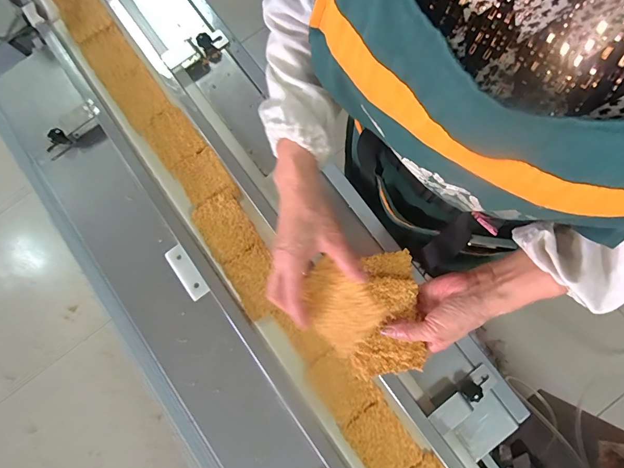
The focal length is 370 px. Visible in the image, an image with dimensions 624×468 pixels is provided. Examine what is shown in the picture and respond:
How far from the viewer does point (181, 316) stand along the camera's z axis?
21.24 inches

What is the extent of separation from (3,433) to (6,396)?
4.52 inches

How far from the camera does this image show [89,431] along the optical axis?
4.152 ft

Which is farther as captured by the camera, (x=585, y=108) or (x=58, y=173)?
(x=58, y=173)

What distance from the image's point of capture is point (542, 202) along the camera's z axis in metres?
0.21

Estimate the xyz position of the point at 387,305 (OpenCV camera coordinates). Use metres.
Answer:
(0.088, 0.081, 0.415)

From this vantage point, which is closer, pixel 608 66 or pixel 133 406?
pixel 608 66

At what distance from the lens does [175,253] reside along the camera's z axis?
1.829ft

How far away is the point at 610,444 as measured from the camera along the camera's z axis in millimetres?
567

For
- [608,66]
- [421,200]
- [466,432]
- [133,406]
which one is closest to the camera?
[608,66]

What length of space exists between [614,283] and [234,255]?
441 millimetres

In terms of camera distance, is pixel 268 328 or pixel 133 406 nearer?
pixel 268 328

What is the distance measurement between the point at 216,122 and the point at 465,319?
45.1 cm

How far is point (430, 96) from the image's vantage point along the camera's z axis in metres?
0.20

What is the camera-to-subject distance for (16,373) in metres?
1.35

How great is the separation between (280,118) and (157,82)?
341mm

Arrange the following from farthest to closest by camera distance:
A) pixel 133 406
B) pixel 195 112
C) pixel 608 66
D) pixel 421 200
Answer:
pixel 133 406, pixel 195 112, pixel 421 200, pixel 608 66

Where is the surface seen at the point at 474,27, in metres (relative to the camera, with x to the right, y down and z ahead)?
(0.082, -0.103, 0.176)

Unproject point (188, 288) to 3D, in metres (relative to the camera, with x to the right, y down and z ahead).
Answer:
(-0.172, 0.078, 0.544)

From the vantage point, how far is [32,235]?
4.642 feet

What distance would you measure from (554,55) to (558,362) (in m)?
1.32

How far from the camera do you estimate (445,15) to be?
0.18 m

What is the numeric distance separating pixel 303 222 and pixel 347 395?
0.857 feet
